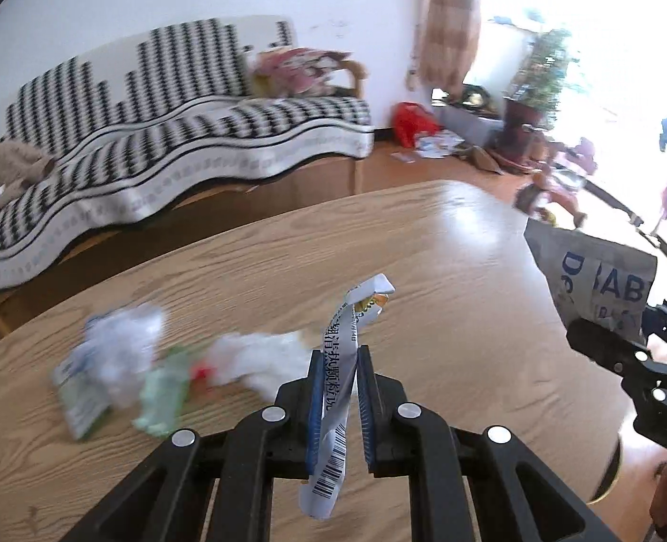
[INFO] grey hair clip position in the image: Grey hair clip not found
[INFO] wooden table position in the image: <453, 280>
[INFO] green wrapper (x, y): <164, 394>
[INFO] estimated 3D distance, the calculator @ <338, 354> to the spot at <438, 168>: Not in the image
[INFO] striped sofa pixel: <169, 133>
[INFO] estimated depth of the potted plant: 1.48 metres
